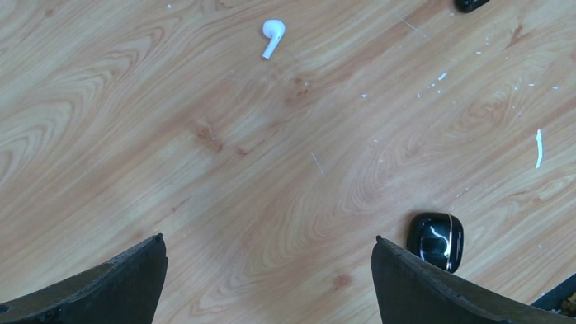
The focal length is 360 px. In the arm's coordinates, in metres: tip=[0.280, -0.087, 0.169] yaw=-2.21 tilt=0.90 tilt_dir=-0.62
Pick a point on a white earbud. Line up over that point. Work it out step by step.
White earbud: pixel (274, 26)
Going straight down, the gripper lands at: (274, 222)
Offset right in the picture ≈ -0.001 m
Offset up in the picture ≈ 0.165 m
Picture right, in the arm's axes = (cos(yaw), sin(yaw)) = (cos(-2.21), sin(-2.21)) = (-0.597, -0.803)
Picture up, in the arm's axes = (-sin(yaw), cos(yaw)) = (0.803, -0.597)
Move = offset right * picture right + offset up * picture up = -0.001 * (-0.597, -0.803) + 0.165 * (0.803, -0.597) = (0.133, -0.098) m
Goal = tip + move = (0.280, -0.087) + (0.133, -0.098) = (0.413, -0.185) m
Length of the move = sqrt(0.133^2 + (-0.098)^2) = 0.165 m
Lined up before the move (within 0.02 m)? 0.165 >= 0.02, so no
